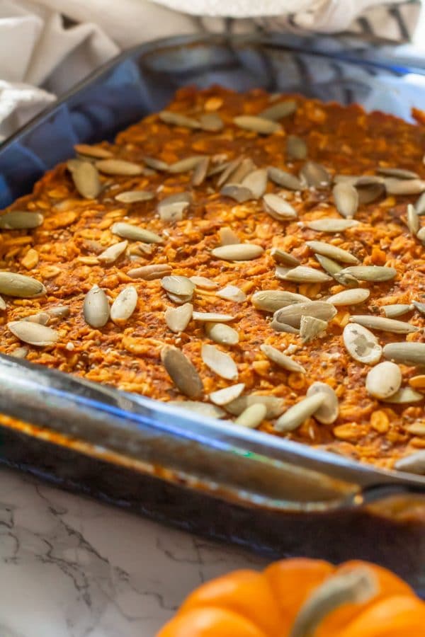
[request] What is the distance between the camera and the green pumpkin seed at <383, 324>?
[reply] The camera is 224 millimetres from the green pumpkin seed at <383, 324>.
